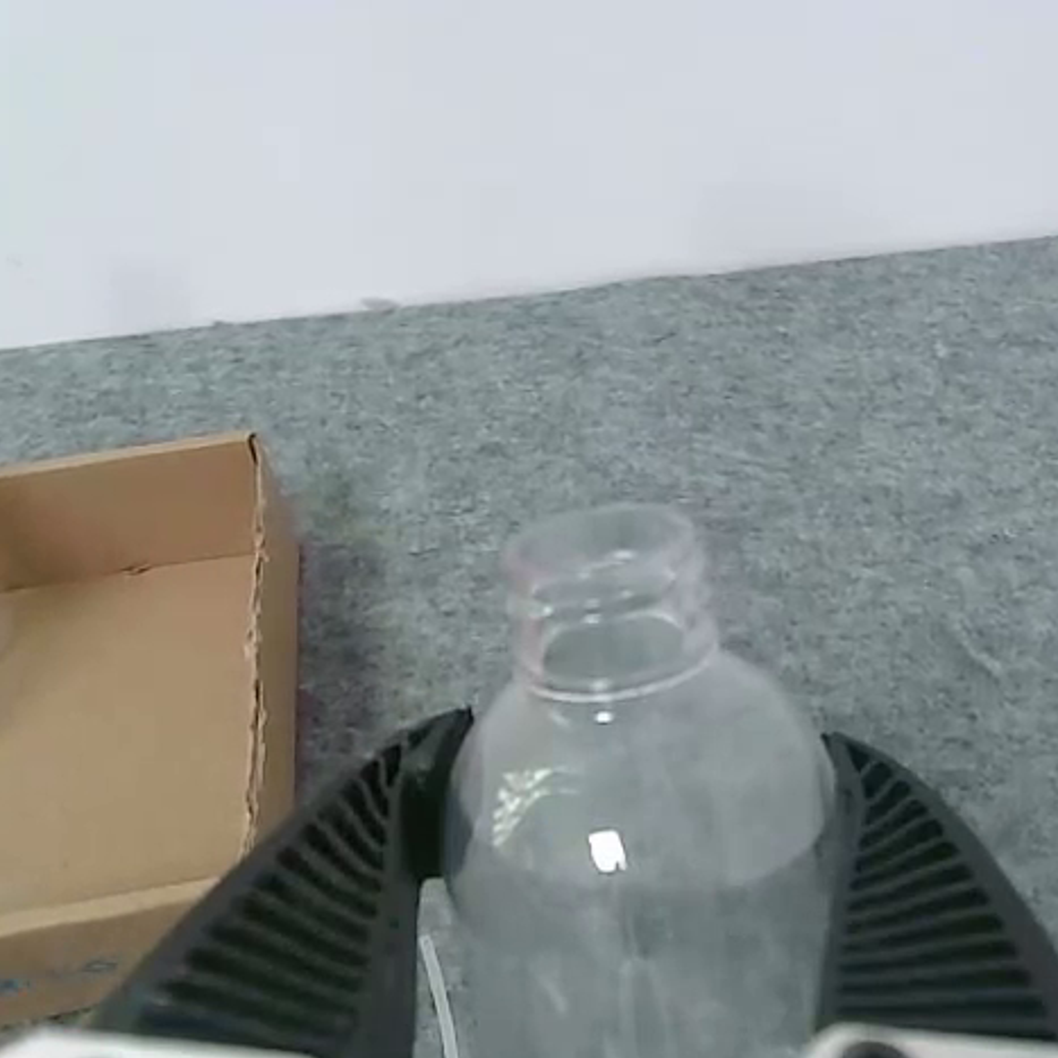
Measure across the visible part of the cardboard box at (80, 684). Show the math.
Real span ≈ 16.4 cm
Edges: (80, 458), (80, 1007)
Apparent span = 1007 − 458 = 549 px
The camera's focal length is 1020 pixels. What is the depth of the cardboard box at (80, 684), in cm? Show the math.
Depth = focal length × real span / apparent span = 1020 × 16.4 / 549 = 30.5 cm
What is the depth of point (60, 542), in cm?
34.8
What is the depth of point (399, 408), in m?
0.423
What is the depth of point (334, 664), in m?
0.337
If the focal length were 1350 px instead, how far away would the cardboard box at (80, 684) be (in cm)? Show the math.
Depth = focal length × real span / apparent span = 1350 × 16.4 / 549 = 40.3 cm
